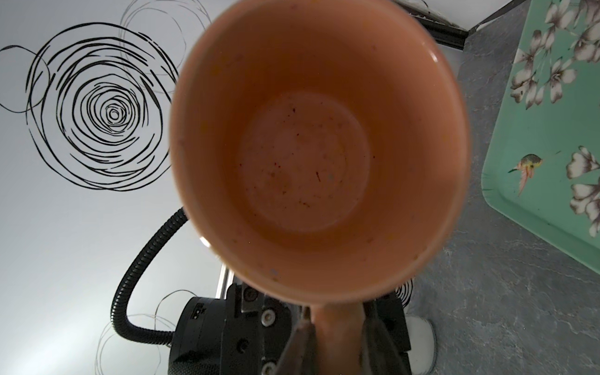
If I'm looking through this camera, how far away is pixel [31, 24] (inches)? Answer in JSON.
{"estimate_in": 26.2}

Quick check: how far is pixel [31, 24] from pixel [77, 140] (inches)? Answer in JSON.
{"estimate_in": 8.9}

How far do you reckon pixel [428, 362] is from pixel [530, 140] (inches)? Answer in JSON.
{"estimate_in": 14.4}

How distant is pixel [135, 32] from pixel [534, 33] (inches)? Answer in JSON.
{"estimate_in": 28.3}

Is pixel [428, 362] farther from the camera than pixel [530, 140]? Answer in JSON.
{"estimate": true}

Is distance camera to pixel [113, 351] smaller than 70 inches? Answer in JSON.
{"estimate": true}

